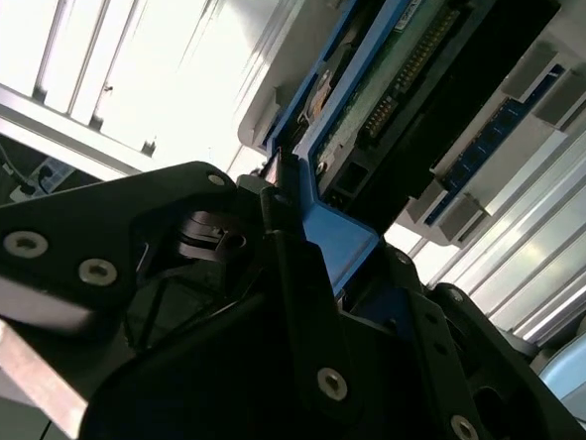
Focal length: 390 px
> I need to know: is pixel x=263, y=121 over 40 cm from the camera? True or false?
False
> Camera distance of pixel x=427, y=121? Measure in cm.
11.5 cm
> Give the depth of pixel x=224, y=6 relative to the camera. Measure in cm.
24.7 cm
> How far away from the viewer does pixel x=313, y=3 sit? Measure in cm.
24.4 cm
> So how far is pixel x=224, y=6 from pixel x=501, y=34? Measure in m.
0.194 m
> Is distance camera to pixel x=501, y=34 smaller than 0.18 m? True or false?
True
